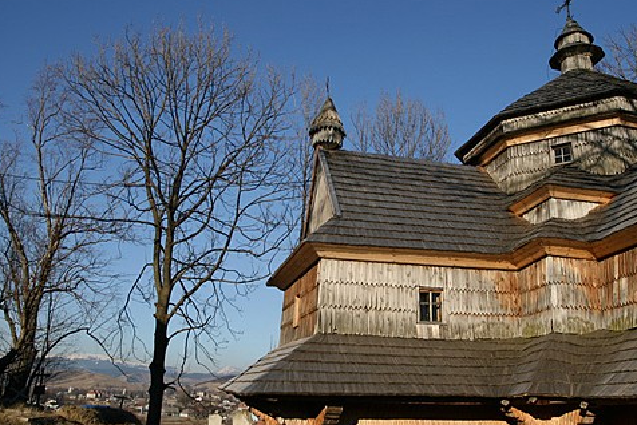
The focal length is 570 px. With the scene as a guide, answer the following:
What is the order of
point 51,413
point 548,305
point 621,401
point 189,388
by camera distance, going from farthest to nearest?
point 189,388 → point 51,413 → point 548,305 → point 621,401

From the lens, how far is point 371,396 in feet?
27.7

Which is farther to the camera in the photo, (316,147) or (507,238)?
(316,147)

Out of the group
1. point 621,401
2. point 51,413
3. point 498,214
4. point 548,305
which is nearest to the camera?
point 621,401

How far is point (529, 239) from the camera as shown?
10074mm

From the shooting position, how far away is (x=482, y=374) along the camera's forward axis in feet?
30.7

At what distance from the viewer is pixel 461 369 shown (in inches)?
369

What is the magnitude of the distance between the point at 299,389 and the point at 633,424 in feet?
16.9

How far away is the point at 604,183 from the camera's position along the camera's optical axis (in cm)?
1129

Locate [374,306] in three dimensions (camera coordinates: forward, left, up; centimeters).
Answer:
(1019, -100, -169)

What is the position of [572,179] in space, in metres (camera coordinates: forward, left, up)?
(11.11, -5.00, 0.65)

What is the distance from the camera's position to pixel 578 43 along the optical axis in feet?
52.3

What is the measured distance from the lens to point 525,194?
37.9 ft

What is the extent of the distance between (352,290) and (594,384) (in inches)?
163

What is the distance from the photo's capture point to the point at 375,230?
10640mm

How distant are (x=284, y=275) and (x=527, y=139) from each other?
21.6 feet

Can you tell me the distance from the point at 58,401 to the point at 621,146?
34140 millimetres

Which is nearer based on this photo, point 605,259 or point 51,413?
point 605,259

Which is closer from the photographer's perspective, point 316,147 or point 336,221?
point 336,221

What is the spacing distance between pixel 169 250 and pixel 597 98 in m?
13.7

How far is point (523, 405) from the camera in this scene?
8690 millimetres

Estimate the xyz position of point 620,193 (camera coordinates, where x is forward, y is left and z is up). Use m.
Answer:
(10.93, -5.88, 0.38)

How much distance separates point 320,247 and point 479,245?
10.2 feet
